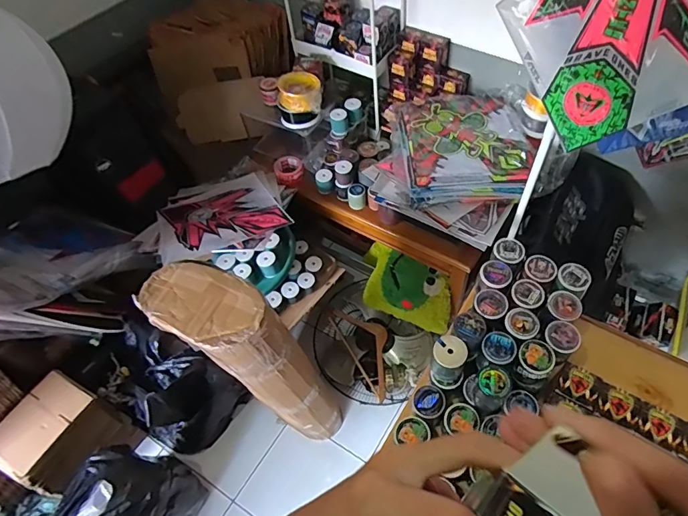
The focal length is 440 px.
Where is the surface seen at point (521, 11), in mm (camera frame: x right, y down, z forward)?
(356, -495, 853)

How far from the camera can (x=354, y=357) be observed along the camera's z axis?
1585 millimetres

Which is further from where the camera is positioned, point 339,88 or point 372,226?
point 339,88

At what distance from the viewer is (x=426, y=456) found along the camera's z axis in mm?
233

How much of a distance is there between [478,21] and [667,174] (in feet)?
2.695

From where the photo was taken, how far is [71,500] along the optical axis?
111.7 centimetres

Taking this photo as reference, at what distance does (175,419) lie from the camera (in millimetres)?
1380

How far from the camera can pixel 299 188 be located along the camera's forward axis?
5.035ft

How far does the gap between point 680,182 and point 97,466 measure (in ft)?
6.300

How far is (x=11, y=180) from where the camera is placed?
43.33 inches

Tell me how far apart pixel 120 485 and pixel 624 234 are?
5.055ft

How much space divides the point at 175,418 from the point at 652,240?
5.738 ft

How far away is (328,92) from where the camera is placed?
183.7 cm

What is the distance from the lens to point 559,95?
91.1 centimetres

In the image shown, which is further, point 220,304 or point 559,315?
point 220,304

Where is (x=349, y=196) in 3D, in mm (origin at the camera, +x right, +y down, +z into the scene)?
(22, -201, 1460)

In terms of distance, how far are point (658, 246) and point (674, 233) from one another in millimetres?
75

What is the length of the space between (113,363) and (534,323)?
1393mm

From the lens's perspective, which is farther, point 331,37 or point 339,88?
point 339,88

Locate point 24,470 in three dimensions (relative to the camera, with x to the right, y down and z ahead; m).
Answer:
(-0.819, 0.551, 1.240)

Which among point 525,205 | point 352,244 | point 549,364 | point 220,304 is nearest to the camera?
point 549,364

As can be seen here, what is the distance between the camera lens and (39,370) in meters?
1.432

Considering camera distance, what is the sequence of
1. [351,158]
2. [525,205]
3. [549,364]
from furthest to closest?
[351,158] → [525,205] → [549,364]
